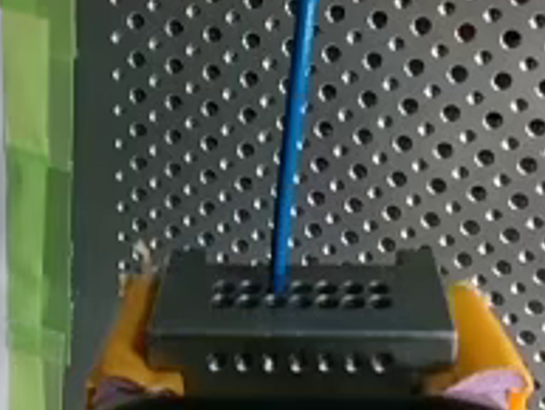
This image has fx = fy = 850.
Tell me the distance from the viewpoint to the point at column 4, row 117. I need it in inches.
18.6in
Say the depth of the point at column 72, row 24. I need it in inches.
17.0in
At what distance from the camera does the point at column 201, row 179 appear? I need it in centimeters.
45.9cm
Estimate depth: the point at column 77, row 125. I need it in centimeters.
46.3cm
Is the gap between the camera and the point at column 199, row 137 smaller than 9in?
no
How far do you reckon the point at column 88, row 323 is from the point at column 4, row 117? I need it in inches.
5.5in
